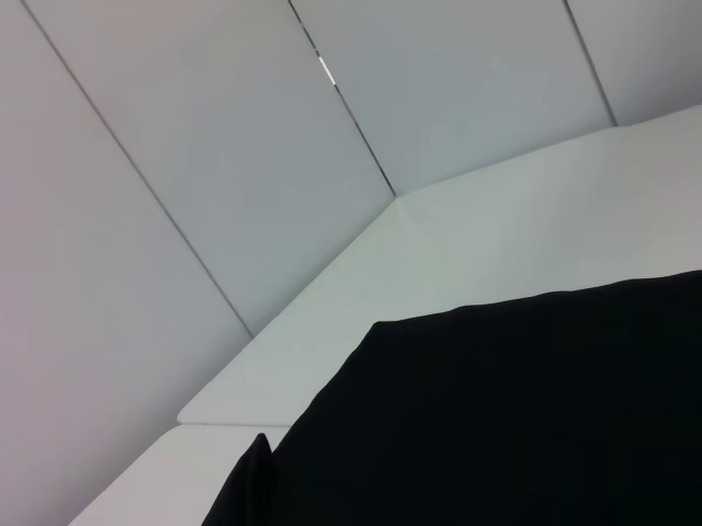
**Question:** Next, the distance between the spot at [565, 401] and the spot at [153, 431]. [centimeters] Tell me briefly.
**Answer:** Straight-line distance, the spot at [565, 401] to the spot at [153, 431]: 58.8 centimeters.

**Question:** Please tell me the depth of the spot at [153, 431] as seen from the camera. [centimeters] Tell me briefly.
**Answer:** The spot at [153, 431] is at a depth of 87.1 centimeters.

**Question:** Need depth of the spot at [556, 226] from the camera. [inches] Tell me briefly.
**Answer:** The spot at [556, 226] has a depth from the camera of 29.4 inches.

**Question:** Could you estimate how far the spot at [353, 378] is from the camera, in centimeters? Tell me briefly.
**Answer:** Measured from the camera, the spot at [353, 378] is 67.2 centimeters away.

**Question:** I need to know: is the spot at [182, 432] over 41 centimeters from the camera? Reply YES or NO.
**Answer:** YES

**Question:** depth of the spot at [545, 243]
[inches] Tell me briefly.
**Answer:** Looking through the camera, the spot at [545, 243] is about 28.4 inches away.

